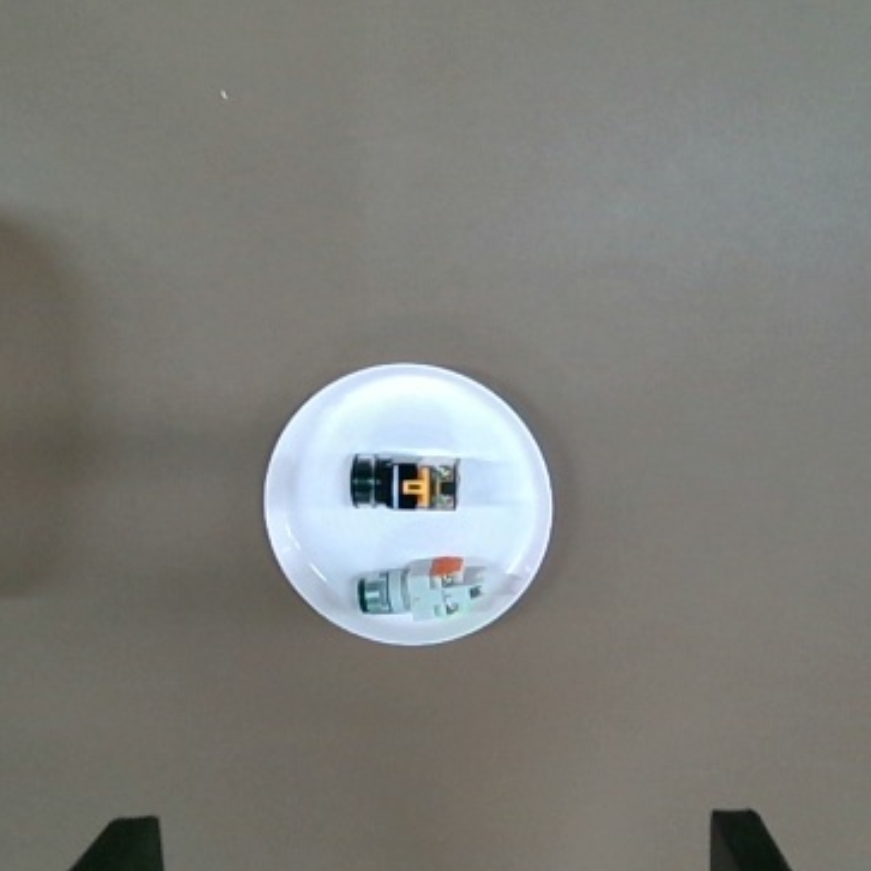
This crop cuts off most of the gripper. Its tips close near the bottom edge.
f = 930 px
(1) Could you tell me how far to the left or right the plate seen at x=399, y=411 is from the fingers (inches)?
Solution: Approximately 1.9 inches left.
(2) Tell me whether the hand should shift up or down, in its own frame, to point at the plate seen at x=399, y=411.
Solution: Move up.
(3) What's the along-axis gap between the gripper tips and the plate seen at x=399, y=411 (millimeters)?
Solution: Around 438 millimeters forward.
